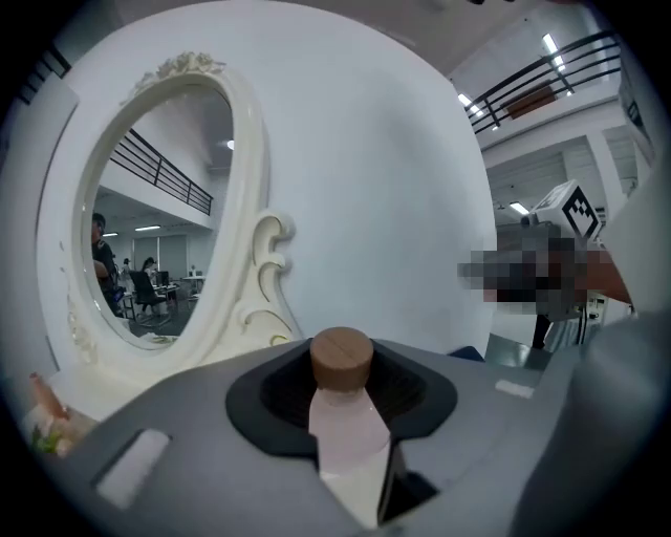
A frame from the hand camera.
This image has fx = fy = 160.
- how much further is the spot at (348, 153) than the spot at (237, 193) from the cam
A. 167 mm
B. 54 mm
C. 95 mm
D. 294 mm
- C
- From the camera, how far is the spot at (338, 262)?
A. 272 mm
B. 408 mm
- A
- Range to the spot at (217, 316)?
A. 176 mm
B. 99 mm
C. 56 mm
- A
- Depth of the spot at (268, 257) from the viewer?
A. 356 mm
B. 201 mm
C. 113 mm
- B
- Estimate the real-world distance between the spot at (237, 193) and the spot at (289, 190).
A. 51 mm
B. 91 mm
- B
- camera to the spot at (255, 348) distance pls
A. 395 mm
B. 782 mm
C. 200 mm
- C
